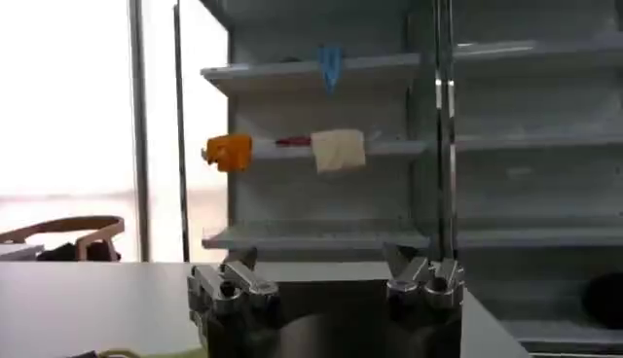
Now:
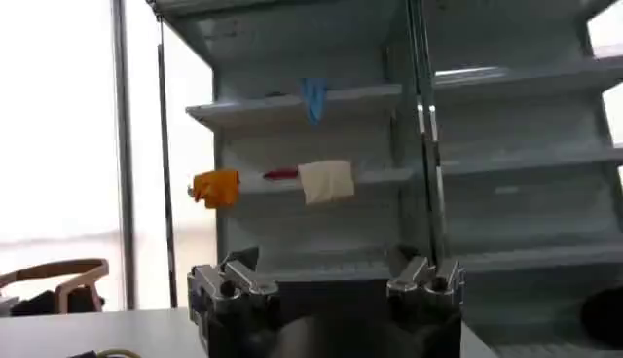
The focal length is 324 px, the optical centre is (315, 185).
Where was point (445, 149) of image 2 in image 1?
[461, 123]
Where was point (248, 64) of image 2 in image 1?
[264, 27]
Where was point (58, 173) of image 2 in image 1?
[75, 131]
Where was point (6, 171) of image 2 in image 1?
[25, 127]
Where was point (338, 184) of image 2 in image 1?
[349, 154]
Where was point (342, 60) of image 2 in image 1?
[361, 26]
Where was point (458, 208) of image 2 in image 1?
[469, 184]
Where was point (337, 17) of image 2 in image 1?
out of view
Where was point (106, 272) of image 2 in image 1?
[122, 229]
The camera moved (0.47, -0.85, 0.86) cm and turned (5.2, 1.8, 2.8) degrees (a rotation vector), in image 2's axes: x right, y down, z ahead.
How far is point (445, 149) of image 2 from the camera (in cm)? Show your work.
Same point in image 1: (461, 123)
Lens distortion: small
With the camera's turn undone = (461, 123) rotated by (-5.2, -1.8, -2.8) degrees = (445, 147)
Disparity in y = 147 - 149 = -2 px, too small to triangulate
Estimated depth ≈ 153.4 cm
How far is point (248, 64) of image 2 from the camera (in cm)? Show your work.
Same point in image 1: (264, 27)
Lens distortion: small
With the camera's turn undone = (264, 27) rotated by (-5.2, -1.8, -2.8) degrees = (249, 64)
Disparity in x = 249 - 248 = 1 px, too small to triangulate
Estimated depth ≈ 170.3 cm
